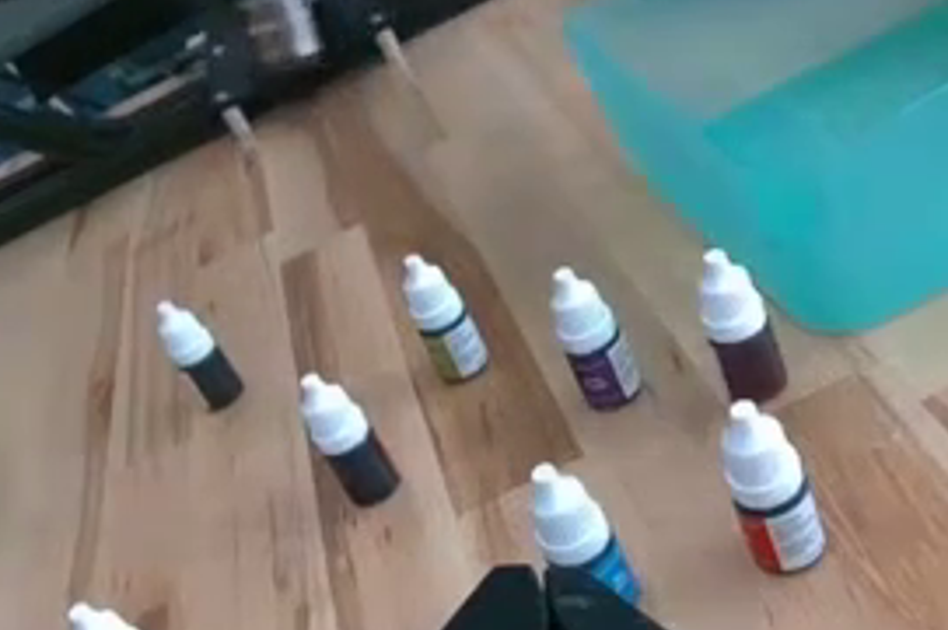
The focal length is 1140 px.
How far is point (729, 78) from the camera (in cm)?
47.0
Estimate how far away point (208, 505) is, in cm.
41.8
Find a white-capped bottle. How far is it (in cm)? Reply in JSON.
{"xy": [435, 302], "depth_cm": 39.5}
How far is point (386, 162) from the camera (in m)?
0.59
